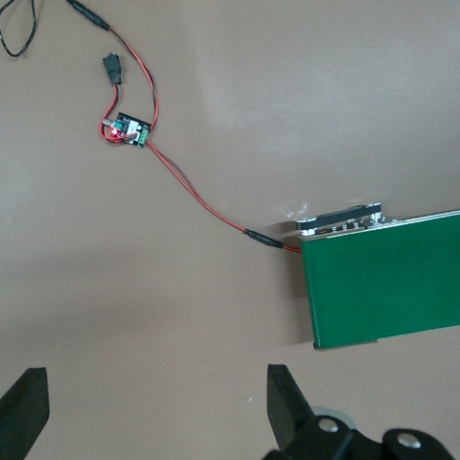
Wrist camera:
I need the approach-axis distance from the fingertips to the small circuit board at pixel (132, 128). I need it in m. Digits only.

0.369

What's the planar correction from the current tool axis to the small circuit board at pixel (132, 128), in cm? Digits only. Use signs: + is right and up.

-6.1, 17.7

